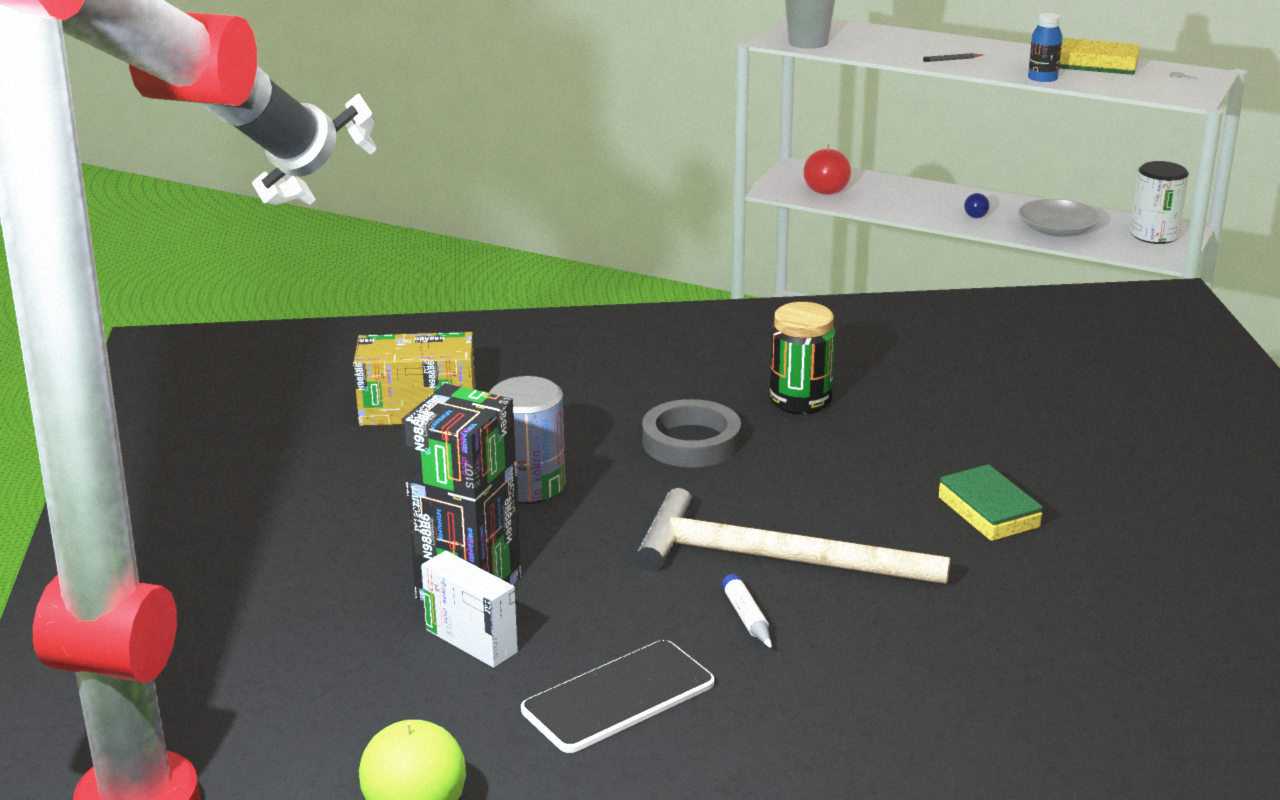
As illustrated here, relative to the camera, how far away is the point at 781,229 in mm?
3128

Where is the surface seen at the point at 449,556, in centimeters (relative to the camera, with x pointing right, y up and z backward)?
(-16.8, -13.8, -157.7)

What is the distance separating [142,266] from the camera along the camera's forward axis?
14.905 feet

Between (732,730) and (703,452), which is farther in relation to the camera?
(703,452)

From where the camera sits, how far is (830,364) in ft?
6.330

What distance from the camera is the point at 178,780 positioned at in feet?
4.501

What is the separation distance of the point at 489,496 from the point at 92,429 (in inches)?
17.63

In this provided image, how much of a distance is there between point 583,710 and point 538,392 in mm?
388

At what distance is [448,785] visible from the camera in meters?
1.348

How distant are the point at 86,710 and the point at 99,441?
0.227 m

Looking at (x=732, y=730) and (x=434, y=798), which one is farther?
(x=732, y=730)

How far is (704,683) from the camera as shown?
4.978ft

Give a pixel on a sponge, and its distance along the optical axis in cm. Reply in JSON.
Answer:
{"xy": [990, 502], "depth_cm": 174.0}

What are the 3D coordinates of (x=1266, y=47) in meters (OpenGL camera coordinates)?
(1.254, 0.706, -3.570)

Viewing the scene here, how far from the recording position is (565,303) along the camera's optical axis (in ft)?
14.220

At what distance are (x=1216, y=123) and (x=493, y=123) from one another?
7.607 ft

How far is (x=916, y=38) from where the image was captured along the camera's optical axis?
2825 mm

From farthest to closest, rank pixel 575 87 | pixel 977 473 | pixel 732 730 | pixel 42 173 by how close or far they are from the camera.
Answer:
pixel 575 87 → pixel 977 473 → pixel 732 730 → pixel 42 173
